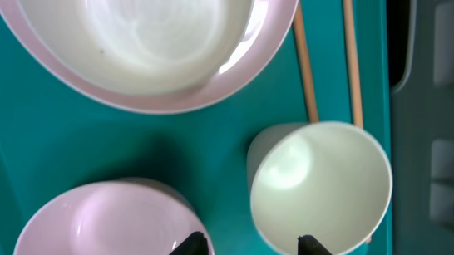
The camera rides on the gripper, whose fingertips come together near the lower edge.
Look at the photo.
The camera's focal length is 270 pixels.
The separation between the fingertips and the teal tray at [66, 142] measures 0.17 meters.
